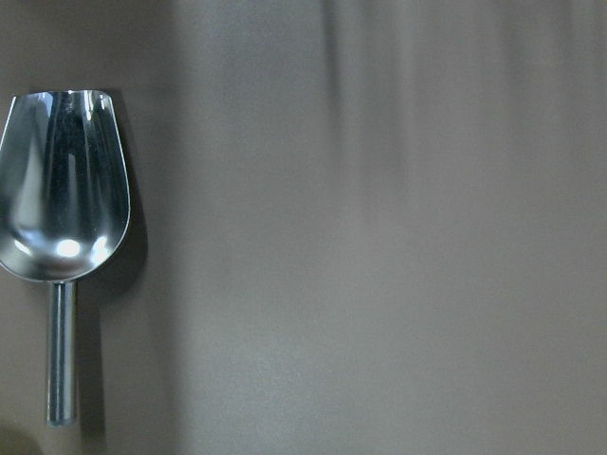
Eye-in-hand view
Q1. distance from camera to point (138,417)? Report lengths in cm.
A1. 34.4 cm

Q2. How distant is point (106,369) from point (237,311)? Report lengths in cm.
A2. 11.0 cm

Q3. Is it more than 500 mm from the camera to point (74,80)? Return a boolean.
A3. false

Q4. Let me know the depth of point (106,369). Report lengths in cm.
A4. 34.1 cm

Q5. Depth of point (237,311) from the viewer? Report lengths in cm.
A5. 35.0 cm

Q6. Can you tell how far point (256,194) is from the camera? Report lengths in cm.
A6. 35.1 cm

